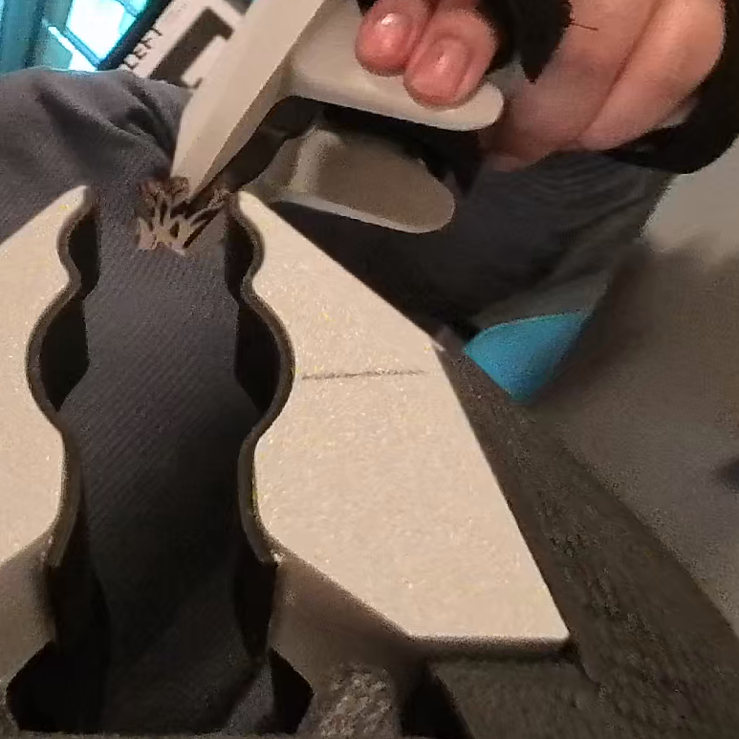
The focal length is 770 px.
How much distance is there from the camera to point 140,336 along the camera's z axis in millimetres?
348

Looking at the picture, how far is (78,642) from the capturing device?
0.995ft

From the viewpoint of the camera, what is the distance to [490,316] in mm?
409

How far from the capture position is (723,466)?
0.727 ft

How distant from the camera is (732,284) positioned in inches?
11.07

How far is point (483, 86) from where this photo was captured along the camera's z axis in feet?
0.586

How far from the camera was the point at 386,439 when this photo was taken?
3.44 inches

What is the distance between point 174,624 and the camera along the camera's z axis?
0.346m

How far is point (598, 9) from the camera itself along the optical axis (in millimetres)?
198
